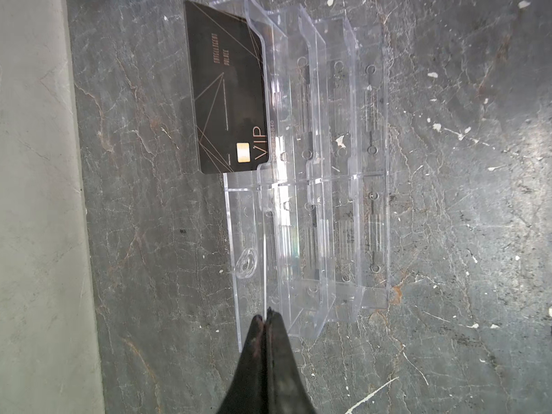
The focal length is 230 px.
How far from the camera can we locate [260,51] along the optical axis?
0.461 feet

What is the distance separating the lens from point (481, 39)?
16.8 cm

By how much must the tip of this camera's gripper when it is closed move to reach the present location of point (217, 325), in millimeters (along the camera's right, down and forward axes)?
(-67, 87, 187)

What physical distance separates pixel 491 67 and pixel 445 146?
0.187ft

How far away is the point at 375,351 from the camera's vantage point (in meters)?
0.229

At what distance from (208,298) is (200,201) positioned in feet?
0.362

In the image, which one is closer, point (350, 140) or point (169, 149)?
point (350, 140)

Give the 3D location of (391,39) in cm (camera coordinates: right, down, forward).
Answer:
(9.2, -12.6, 18.4)

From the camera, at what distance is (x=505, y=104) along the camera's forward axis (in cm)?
17.1

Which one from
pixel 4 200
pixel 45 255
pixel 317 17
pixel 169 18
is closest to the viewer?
pixel 317 17

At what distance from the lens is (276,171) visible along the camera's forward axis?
230 millimetres

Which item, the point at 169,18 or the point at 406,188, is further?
the point at 169,18

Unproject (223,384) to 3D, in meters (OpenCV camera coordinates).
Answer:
(-0.067, 0.205, 0.295)

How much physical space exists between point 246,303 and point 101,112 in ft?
0.958

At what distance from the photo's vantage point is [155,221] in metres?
0.288

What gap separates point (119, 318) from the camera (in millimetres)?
337

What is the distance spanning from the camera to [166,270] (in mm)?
295

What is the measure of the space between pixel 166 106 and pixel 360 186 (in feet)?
0.740

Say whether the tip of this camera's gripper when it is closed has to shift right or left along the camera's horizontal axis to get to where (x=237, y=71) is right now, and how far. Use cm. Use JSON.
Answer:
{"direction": "left", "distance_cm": 1.9}

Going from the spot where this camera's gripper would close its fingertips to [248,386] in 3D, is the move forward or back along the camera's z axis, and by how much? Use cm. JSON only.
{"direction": "back", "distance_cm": 3.2}

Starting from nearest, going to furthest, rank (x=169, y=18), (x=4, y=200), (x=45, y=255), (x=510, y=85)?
(x=510, y=85), (x=169, y=18), (x=4, y=200), (x=45, y=255)

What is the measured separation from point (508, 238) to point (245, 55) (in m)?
0.228

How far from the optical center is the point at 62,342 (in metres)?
0.343

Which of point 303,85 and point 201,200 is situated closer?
point 303,85

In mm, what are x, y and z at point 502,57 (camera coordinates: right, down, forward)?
(162, -100, 167)

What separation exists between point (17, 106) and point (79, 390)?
0.404m

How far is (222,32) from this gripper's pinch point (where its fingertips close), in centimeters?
14.6
